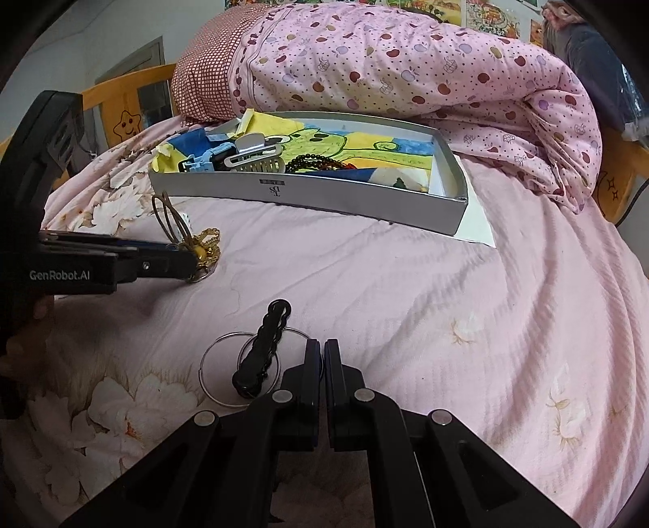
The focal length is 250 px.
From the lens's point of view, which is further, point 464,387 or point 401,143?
point 401,143

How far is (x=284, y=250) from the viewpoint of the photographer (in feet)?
0.566

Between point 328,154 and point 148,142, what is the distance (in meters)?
0.444

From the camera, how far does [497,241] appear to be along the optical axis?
0.180 m

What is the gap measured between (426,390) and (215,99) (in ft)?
1.925

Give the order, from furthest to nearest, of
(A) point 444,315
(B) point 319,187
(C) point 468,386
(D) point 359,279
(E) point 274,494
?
1. (B) point 319,187
2. (D) point 359,279
3. (A) point 444,315
4. (C) point 468,386
5. (E) point 274,494

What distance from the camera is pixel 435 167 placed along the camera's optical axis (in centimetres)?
27.7

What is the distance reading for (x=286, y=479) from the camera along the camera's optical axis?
8.0 centimetres

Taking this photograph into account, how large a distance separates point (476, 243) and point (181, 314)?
0.229 metres

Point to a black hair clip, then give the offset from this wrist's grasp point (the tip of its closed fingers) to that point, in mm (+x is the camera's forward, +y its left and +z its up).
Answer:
(264, 349), offset (-11, 29, 4)

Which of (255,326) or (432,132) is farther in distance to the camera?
(432,132)

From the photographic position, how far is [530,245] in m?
0.171

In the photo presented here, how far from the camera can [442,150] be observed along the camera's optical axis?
269mm

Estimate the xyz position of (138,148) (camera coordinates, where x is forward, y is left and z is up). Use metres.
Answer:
(0.382, 0.402, 0.299)

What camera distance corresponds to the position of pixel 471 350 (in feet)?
0.381

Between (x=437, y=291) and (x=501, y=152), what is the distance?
1.091 feet

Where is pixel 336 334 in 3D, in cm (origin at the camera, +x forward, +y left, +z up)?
(12.9, -0.8, -2.7)

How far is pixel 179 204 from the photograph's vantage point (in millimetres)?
226
